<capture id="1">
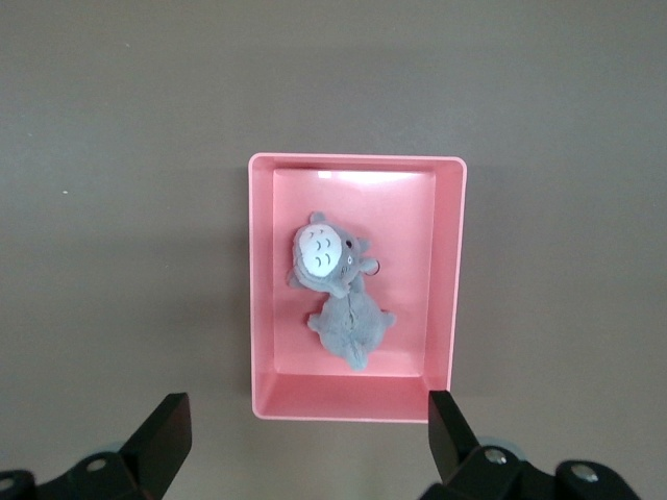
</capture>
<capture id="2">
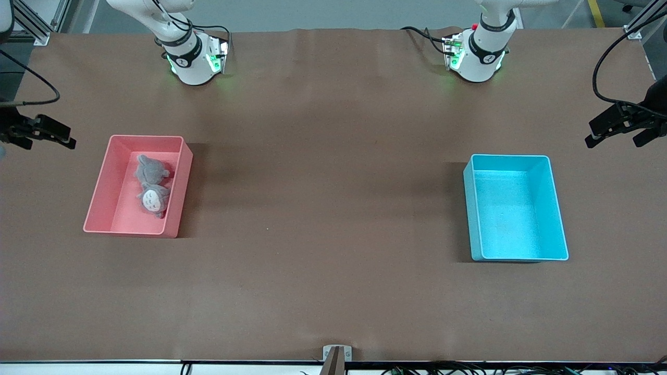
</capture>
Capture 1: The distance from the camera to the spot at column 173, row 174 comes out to 542 mm.
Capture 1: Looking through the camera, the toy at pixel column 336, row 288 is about 497 mm away.
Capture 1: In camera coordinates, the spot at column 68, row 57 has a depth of 518 mm.
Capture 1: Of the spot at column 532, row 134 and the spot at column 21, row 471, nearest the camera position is the spot at column 21, row 471.
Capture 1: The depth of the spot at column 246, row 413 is 600 mm.
